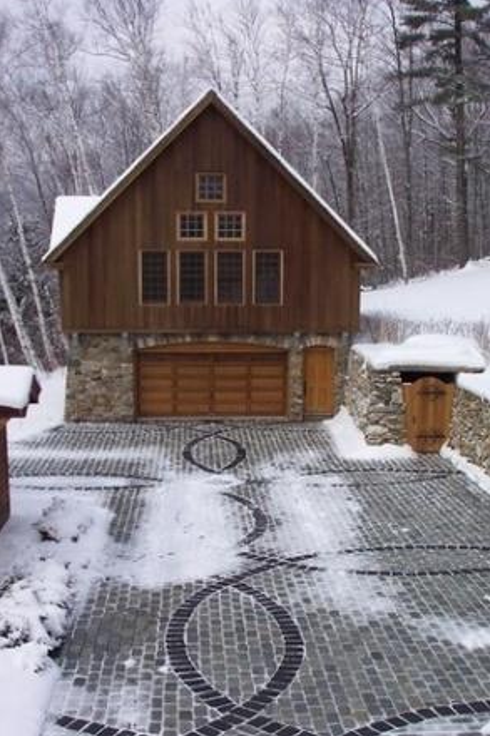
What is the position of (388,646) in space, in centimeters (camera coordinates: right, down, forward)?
(169, 327, 957)

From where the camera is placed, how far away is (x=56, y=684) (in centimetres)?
881

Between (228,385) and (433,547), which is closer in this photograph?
(433,547)

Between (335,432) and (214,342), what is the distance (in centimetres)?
454

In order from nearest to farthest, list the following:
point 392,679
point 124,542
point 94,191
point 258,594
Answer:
point 392,679 < point 258,594 < point 124,542 < point 94,191

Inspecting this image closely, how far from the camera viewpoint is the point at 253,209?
2373 cm

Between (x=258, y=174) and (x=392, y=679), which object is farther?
(x=258, y=174)

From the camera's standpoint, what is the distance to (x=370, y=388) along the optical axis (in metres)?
19.7

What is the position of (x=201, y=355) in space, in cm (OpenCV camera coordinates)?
(-128, -36, 2455)

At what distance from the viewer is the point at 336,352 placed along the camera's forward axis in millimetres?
24450

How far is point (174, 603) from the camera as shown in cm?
1088

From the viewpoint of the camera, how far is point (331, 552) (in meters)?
12.8

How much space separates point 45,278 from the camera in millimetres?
39468

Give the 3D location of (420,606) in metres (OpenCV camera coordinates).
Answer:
(2.31, 3.13, 10.71)

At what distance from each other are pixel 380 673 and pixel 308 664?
0.81 metres

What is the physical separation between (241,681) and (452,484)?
351 inches

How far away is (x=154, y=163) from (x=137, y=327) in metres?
4.57

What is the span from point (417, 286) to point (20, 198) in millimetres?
24783

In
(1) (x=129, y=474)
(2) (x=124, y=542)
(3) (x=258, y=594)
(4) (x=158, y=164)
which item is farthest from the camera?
(4) (x=158, y=164)

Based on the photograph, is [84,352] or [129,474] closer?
[129,474]

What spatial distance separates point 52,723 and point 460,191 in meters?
30.1

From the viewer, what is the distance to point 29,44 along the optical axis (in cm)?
3335

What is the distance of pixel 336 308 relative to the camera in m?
24.1
